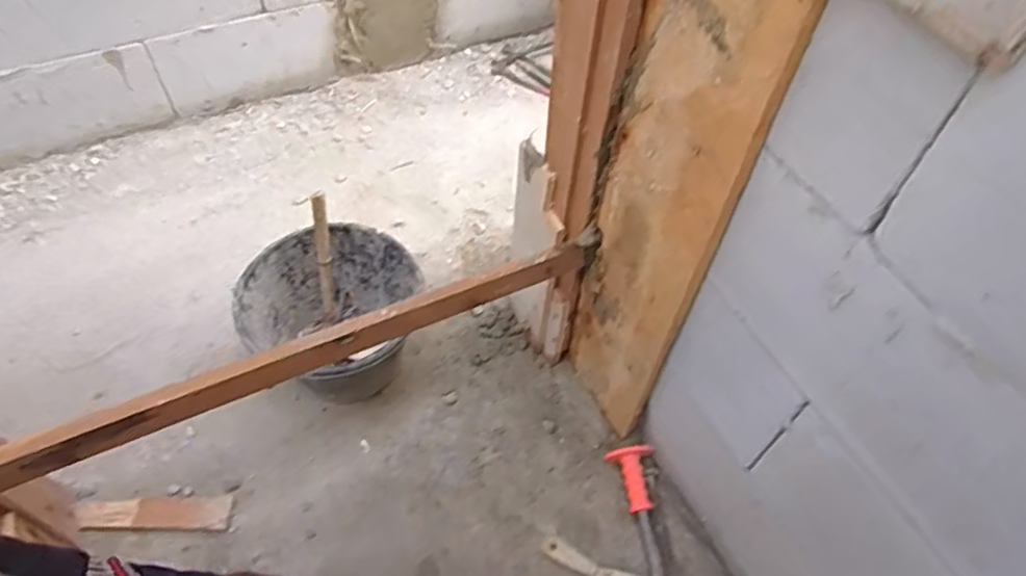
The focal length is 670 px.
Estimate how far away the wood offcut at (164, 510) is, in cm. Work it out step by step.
Edge pixels: (76, 517), (231, 512)
Physical span ~ 23.5 cm
Span in the image = sqrt((231 - 76)**2 + (517 - 512)**2) = 155 px
Distance = focal length * physical span / span in the image = 670 * 23.5 / 155 = 101.6 cm
